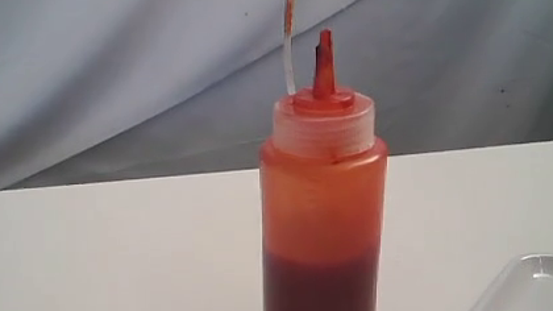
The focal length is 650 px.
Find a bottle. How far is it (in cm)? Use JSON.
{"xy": [323, 157], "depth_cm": 32.9}
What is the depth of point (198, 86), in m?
1.175
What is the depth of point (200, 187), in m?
0.679
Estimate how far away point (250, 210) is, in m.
0.626
